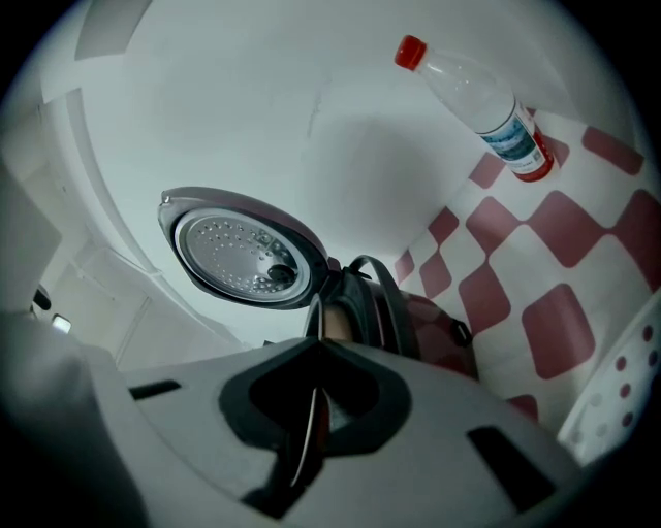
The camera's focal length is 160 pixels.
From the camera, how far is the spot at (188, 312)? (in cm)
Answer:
Somewhere near 147.1 centimetres.
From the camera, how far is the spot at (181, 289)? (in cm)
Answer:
Somewhere near 103.9 centimetres.
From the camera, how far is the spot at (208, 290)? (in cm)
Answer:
Somewhere near 28.9 centimetres.
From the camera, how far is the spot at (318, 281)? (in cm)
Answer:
Somewhere near 23.7 centimetres.
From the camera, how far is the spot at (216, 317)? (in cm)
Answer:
Somewhere near 146.2 centimetres.
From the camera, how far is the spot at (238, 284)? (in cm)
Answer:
Somewhere near 29.0 centimetres.
